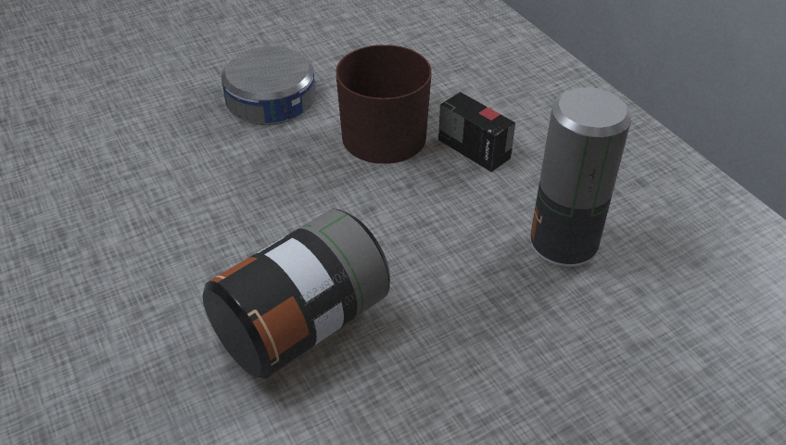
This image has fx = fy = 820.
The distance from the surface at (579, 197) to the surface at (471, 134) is 153 millimeters.
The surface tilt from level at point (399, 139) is 88°.
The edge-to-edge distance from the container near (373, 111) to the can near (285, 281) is 120 millimeters.
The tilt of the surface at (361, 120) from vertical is 2°.
